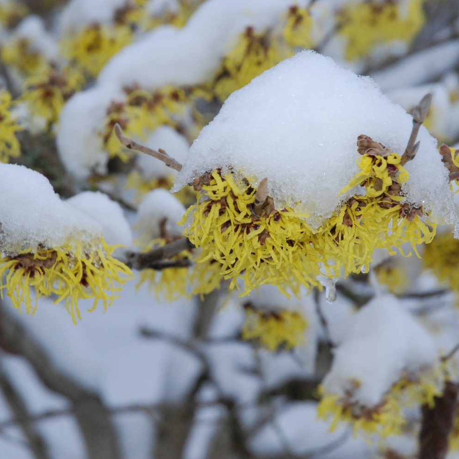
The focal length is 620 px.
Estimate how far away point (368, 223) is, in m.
0.214
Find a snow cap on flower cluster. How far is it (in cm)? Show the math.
Pixel: (314, 139)
Edge pixels: (209, 124), (439, 157)
Size in pixels = √((439 - 209)² + (157 - 124)²) = 232 px
Actual size ≈ 8.0 cm
Depth = focal length × actual size / size in pixels = 620 × 8.0 / 232 = 21.4 cm
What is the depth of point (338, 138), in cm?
21.3
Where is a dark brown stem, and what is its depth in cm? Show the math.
Pixel: (416, 126)
Edge pixels: (405, 163), (427, 93)
Size in pixels = √((427 - 405)² + (163 - 93)²) = 73 px
Actual size ≈ 2.1 cm
Depth = focal length × actual size / size in pixels = 620 × 2.1 / 73 = 17.8 cm
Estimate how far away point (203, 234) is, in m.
0.213
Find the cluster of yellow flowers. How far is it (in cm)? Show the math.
Pixel: (290, 233)
Edge pixels: (190, 238), (426, 216)
Size in pixels = √((426 - 190)² + (238 - 216)²) = 237 px
Actual size ≈ 8.2 cm
Depth = focal length × actual size / size in pixels = 620 × 8.2 / 237 = 21.5 cm
